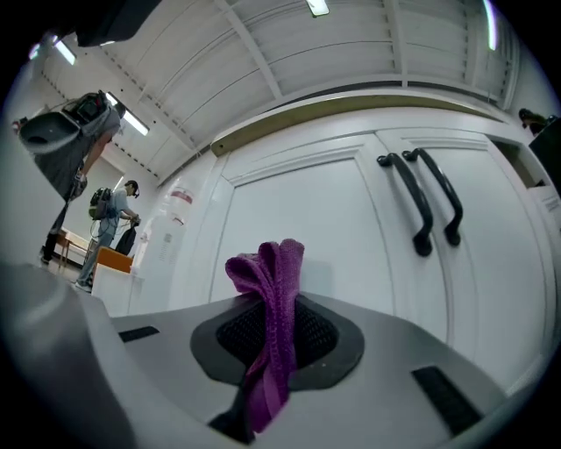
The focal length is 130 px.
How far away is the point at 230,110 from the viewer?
165.3 cm

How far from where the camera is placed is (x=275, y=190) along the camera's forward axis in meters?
0.18

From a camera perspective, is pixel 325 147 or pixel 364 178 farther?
pixel 325 147

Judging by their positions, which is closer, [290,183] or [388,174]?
[388,174]

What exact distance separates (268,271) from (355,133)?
0.739 ft

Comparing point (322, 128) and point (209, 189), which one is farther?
point (209, 189)

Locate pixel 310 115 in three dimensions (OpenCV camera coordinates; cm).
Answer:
(5.7, -22.0, 21.7)

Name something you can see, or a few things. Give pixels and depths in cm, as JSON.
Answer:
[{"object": "cloth", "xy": [273, 306], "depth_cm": 8.4}, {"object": "white cabinet door", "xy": [298, 218], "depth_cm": 14.4}]

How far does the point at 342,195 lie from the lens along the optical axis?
13.6cm

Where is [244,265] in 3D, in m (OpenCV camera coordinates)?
(-0.029, 0.030, 0.095)

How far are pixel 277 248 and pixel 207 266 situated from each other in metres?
0.12

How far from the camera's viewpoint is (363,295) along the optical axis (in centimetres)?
9.0

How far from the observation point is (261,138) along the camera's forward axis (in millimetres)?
262

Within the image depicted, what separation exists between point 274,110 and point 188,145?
279.7 cm

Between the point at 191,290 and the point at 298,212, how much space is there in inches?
6.88

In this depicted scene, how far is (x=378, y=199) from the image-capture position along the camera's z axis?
116 mm

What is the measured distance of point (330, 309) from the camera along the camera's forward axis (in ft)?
0.24

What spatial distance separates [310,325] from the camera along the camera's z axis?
72 mm
